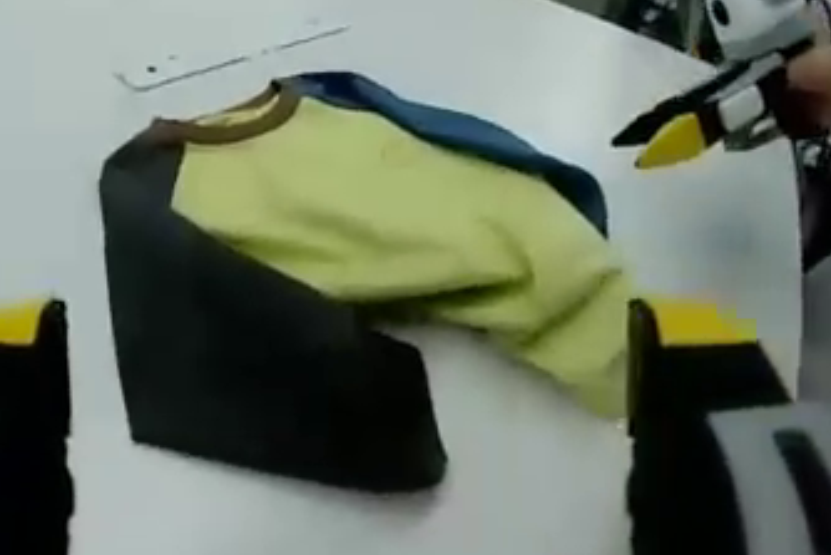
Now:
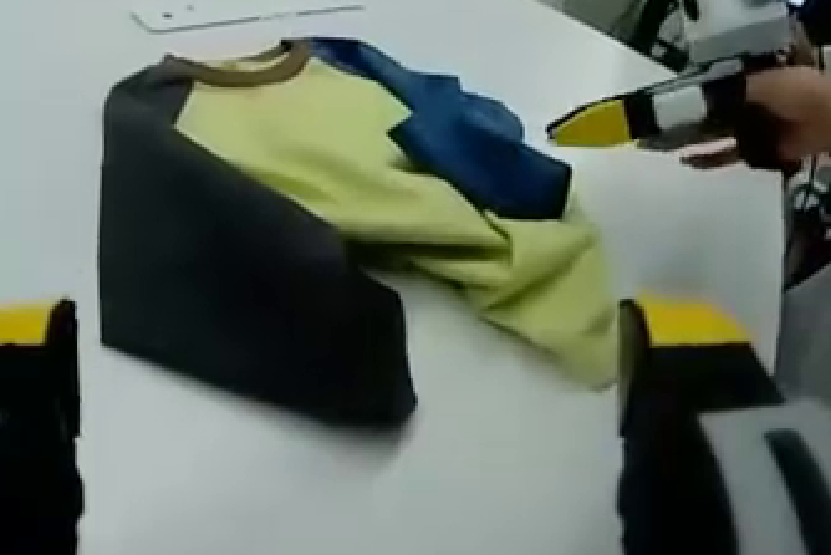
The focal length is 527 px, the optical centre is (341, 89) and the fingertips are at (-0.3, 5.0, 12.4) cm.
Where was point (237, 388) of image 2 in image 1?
[264, 467]
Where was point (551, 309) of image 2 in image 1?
[576, 344]
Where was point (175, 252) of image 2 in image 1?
[186, 337]
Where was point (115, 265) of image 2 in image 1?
[131, 356]
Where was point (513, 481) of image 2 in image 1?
[546, 525]
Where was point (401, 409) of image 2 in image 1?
[433, 473]
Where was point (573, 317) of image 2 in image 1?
[598, 350]
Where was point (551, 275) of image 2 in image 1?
[575, 306]
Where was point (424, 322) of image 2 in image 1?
[446, 375]
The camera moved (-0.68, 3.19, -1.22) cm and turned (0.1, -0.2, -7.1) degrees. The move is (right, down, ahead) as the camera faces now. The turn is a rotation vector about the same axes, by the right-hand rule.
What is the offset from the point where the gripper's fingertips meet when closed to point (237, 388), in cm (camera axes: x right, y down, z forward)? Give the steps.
In image 1: (264, 467)
Lens distortion: too large to triangulate
Estimated depth ≈ 19.5 cm
Right of the camera ≈ -4.4 cm
Down from the camera ≈ 12.7 cm
Offset = (right, down, depth) − fingertips = (-4.4, 12.7, 19.5) − (-0.3, 5.0, 12.4) = (-4.1, 7.7, 7.1) cm
Is that point where the fingertips would close? no
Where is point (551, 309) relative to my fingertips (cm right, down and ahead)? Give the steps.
In image 1: (576, 344)
Lens distortion: too large to triangulate
Estimated depth ≈ 23.4 cm
Right of the camera ≈ 10.6 cm
Down from the camera ≈ 11.1 cm
Offset = (right, down, depth) − fingertips = (10.6, 11.1, 23.4) − (-0.3, 5.0, 12.4) = (10.9, 6.1, 11.0) cm
Is that point where the fingertips would close? no
